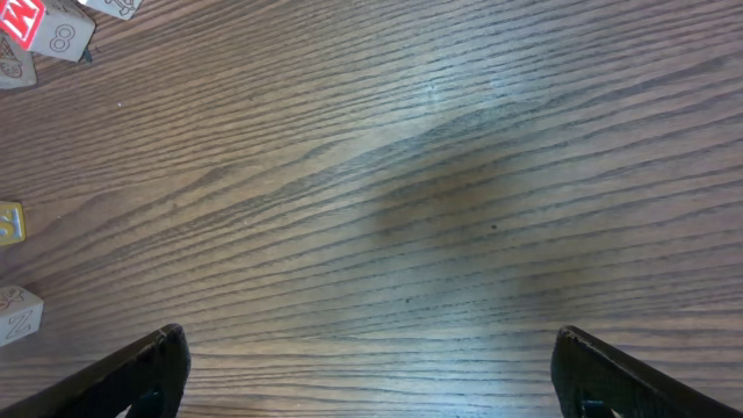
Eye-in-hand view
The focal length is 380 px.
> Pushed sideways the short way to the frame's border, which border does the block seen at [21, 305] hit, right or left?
Left
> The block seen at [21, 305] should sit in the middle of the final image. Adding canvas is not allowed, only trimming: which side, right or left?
Right
